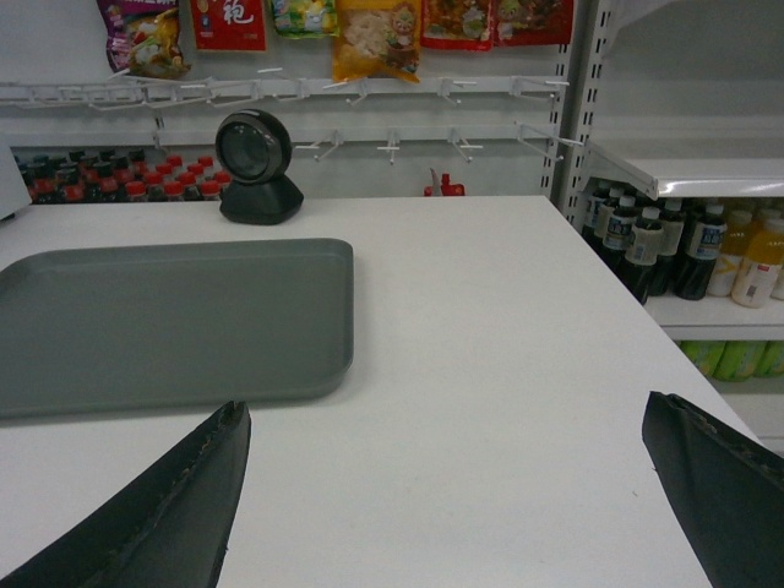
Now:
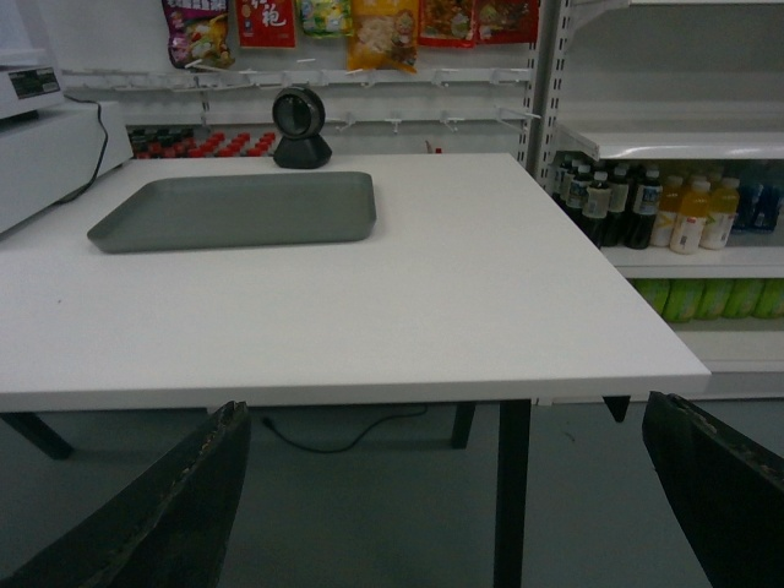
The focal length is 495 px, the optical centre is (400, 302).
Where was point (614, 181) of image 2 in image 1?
[665, 218]
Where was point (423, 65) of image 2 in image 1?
[427, 72]
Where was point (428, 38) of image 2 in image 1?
[433, 39]
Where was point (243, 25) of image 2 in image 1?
[199, 22]
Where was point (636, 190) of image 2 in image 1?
[693, 228]
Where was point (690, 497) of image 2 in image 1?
on the gripper
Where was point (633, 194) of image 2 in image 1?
[689, 233]
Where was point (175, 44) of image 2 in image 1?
[115, 47]
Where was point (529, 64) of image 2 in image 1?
[558, 70]
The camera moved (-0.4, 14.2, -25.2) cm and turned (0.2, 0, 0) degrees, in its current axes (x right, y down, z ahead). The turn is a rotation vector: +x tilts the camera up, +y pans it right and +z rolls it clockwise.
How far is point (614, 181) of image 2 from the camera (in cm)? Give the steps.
In image 1: (665, 218)
Lens distortion: small
Corrected for the turn = (665, 218) rotated by (-0.2, 0, 0) degrees = (665, 220)
Parallax in x = 665 - 614 = 51 px
Pixels from centre = 665 - 400 = 265 px
Depth = (focal length * move right - pixels from centre * move ahead) / parallax = (495 * (-0.4) - 265 * (-25.2)) / 51 = (-198 - (-6678)) / 51 = 6480 / 51 = 127.1 cm
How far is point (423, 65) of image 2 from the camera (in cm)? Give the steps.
In image 1: (427, 72)
Lens distortion: small
Corrected for the turn = (427, 72) rotated by (-0.2, 0, 0) degrees = (427, 74)
Parallax in y = 74 - 65 = 9 px, too small to triangulate
Depth ~ 129.2 cm
